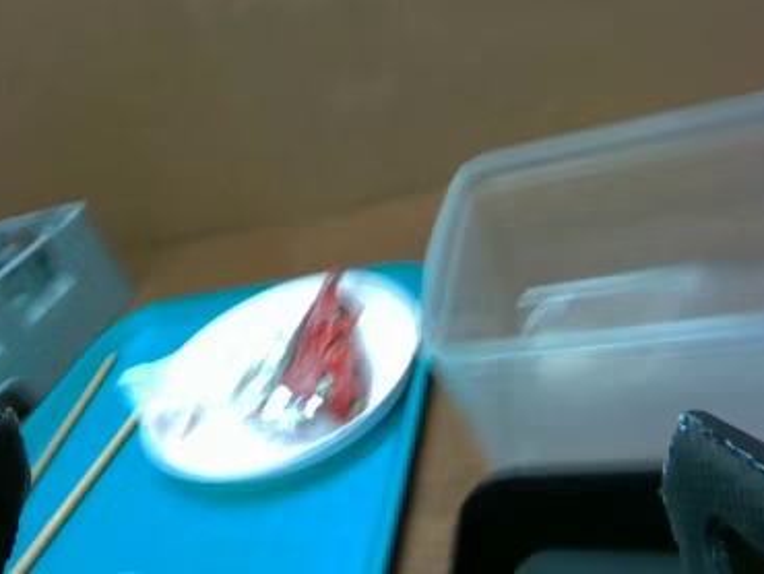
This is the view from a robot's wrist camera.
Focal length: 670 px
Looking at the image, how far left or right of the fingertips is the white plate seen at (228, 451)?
left by 7.0 cm
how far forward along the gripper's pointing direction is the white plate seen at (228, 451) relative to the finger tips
22.8 cm
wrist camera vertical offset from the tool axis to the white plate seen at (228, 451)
down by 23.1 cm
